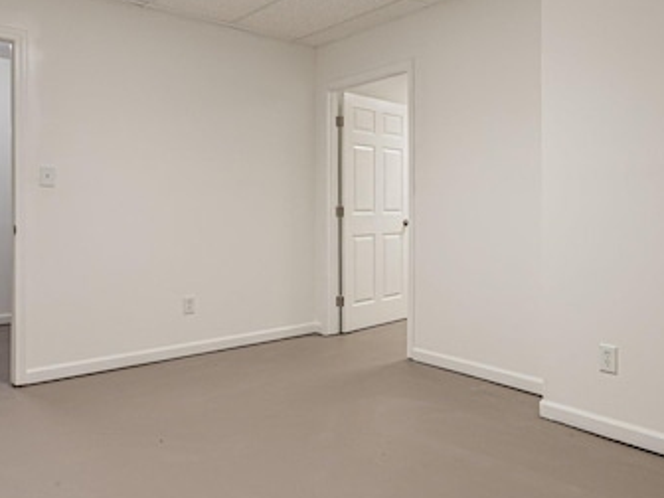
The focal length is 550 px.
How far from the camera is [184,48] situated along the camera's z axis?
384 centimetres

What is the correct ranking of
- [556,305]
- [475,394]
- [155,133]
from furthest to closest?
1. [155,133]
2. [475,394]
3. [556,305]

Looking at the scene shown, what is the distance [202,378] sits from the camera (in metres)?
3.53

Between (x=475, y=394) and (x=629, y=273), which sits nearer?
(x=629, y=273)

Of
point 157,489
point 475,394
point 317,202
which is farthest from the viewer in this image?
point 317,202

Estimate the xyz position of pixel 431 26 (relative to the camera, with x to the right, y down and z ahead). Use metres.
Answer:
(0.67, -1.49, 3.48)

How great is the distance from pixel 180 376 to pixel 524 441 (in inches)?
82.5

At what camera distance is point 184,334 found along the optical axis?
4.03 metres

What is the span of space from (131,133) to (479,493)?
9.77 ft

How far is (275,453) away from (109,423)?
0.92 metres

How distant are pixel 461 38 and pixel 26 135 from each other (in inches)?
106

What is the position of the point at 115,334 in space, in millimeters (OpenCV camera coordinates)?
(-1378, 531, 3745)

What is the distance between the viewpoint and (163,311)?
12.9 feet

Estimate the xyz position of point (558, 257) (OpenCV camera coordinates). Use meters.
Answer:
(1.12, 0.04, 2.64)

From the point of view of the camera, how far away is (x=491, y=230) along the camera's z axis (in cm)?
325

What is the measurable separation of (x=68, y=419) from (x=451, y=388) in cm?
203

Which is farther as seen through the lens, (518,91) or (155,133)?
(155,133)

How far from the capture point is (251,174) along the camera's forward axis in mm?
4264

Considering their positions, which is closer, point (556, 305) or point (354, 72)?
point (556, 305)

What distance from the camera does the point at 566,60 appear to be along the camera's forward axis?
8.26ft

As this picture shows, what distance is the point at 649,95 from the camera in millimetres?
2242

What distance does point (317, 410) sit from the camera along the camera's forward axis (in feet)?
9.71

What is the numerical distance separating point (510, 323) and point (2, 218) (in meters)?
4.59
